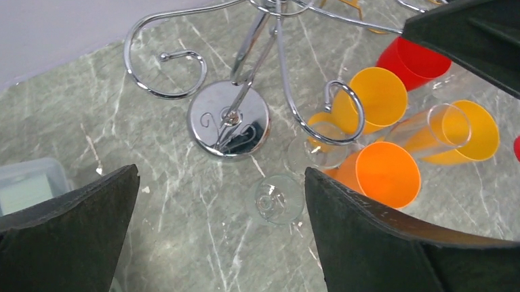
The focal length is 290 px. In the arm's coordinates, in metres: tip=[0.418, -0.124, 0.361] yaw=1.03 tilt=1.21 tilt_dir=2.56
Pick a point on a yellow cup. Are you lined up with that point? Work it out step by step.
Yellow cup: at (478, 150)
Where the gripper would land, going straight down: (205, 215)
Gap right in the picture: about 0.361 m
Gap up in the picture: about 0.081 m
Picture right, in the arm's axes = (cos(yaw), sin(yaw)) = (cos(1.03), sin(1.03)) = (0.515, 0.857)
Picture up, in the arm's axes = (-sin(yaw), cos(yaw)) = (-0.857, 0.515)
Move = gap right * picture right + gap up * picture up = 0.361 * (0.515, 0.857) + 0.081 * (-0.857, 0.515) = (0.116, 0.351) m
Goal = tip + move = (0.418, -0.124) + (0.116, 0.351) = (0.534, 0.227) m
Length of the move = sqrt(0.116^2 + 0.351^2) = 0.370 m
Lined up (within 0.02 m)? 0.370 >= 0.02, so no
